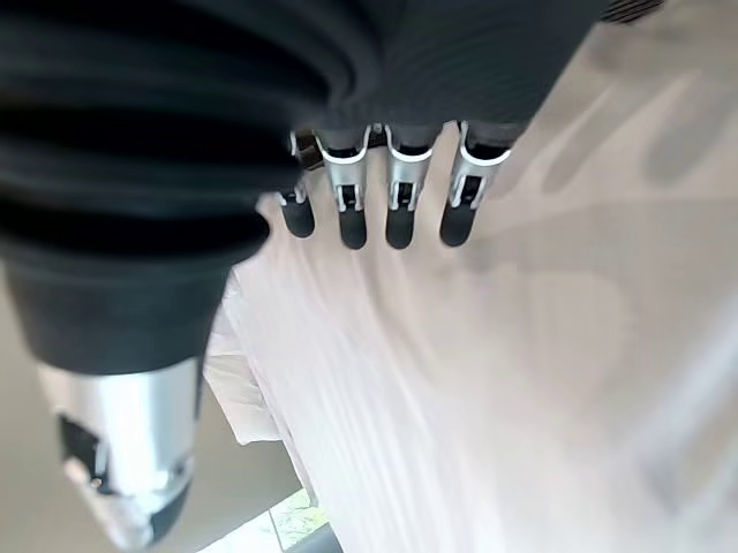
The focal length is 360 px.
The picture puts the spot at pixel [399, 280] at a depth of 30 centimeters.
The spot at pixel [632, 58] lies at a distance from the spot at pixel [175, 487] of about 22 centimeters.
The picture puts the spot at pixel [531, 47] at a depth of 7 centimeters.
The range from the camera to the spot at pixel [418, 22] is 6 centimeters.
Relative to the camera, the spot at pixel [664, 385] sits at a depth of 17 centimeters.
